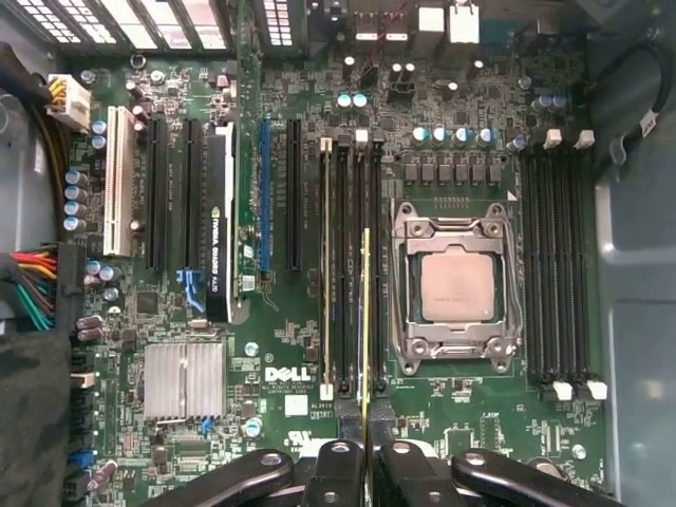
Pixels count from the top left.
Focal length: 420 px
Depth of the point at (307, 17) from the viewer, in centimetres? ~23.7 cm
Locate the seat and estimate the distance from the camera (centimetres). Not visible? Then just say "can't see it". can't see it
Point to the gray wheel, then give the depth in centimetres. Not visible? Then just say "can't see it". can't see it
Tell me the distance from the viewpoint to the black graphics card. I need it in centimetres. Not visible? Then just say "can't see it". ~18.1 cm
